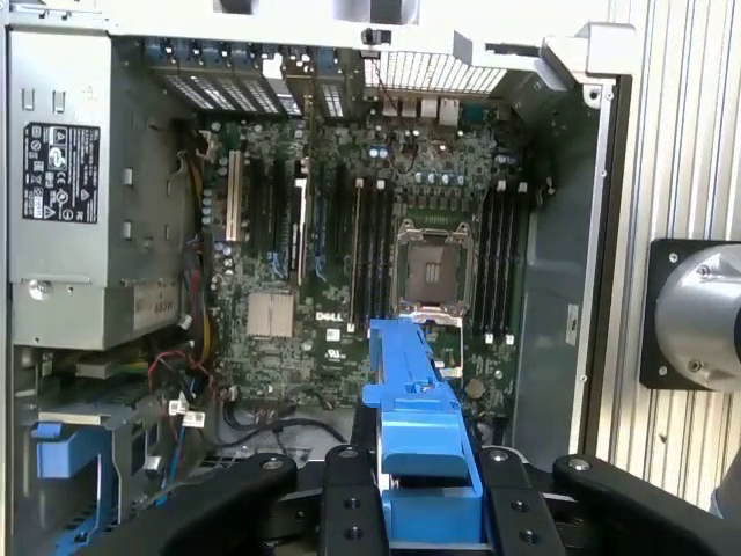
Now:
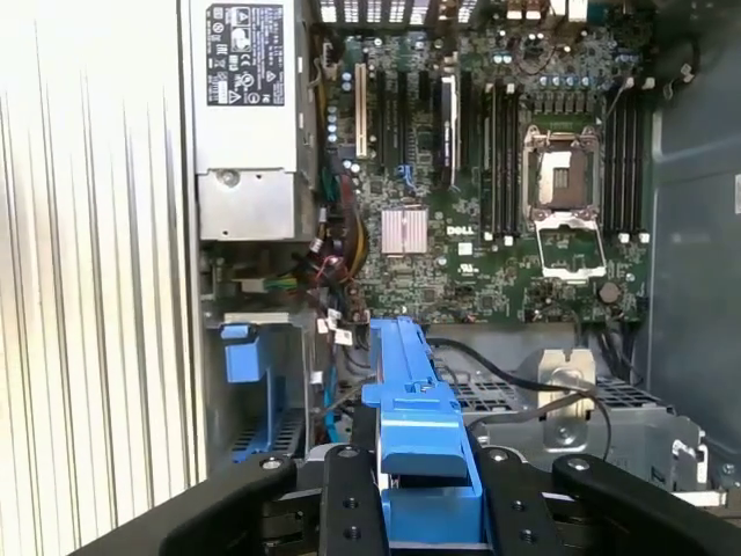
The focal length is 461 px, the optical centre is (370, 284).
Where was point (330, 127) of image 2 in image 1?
[204, 210]
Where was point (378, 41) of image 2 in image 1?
[258, 127]
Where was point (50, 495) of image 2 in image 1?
out of view
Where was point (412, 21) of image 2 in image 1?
[290, 111]
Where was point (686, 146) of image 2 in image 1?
[548, 255]
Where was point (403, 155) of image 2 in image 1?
[274, 241]
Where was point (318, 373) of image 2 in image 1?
[157, 458]
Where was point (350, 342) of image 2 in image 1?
[201, 424]
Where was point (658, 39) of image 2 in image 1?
[536, 142]
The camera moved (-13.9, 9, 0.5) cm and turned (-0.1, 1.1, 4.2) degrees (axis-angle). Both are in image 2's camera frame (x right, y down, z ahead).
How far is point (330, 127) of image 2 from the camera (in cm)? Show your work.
In image 1: (204, 210)
Lens distortion: small
With the camera's turn undone = (204, 210) rotated by (0.1, -1.1, -4.2) degrees = (189, 221)
Shift in x = 189 - 330 = -141 px
Pixels from centre = 189 - 370 = -181 px
Depth = (focal length * move right - pixels from centre * move ahead) / shift = (461 * (-13.9) - (-181) * 0.5) / (-141) = (-6407.9 - (-90.5)) / (-141) = -6317.4 / (-141) = 44.8 cm
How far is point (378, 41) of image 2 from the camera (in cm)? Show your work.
In image 1: (258, 127)
Lens distortion: small
With the camera's turn undone = (258, 127) rotated by (0.1, -1.1, -4.2) degrees = (237, 134)
Shift in x = 237 - 378 = -141 px
Pixels from centre = 237 - 370 = -133 px
Depth = (focal length * move right - pixels from centre * move ahead) / shift = (461 * (-13.9) - (-133) * 0.5) / (-141) = (-6407.9 - (-66.5)) / (-141) = -6341.4 / (-141) = 45.0 cm
